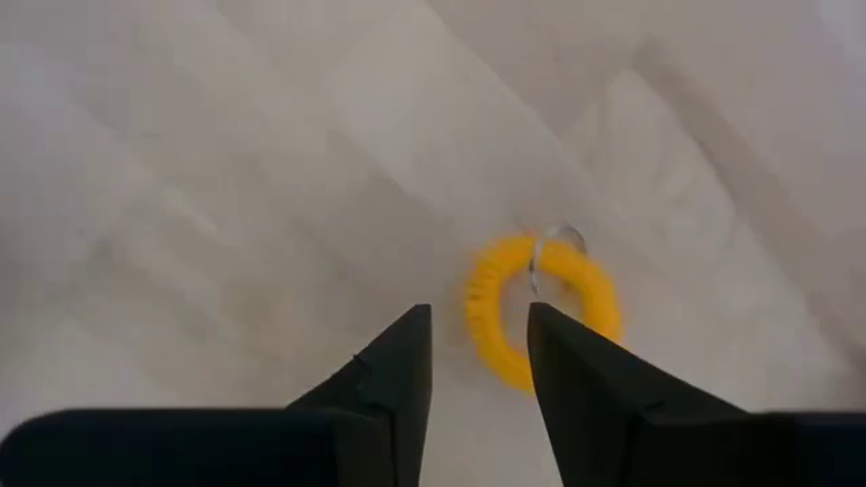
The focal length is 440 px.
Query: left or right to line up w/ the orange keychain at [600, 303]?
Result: Right.
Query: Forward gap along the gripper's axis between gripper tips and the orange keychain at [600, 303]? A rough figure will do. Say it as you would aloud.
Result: Three centimetres.
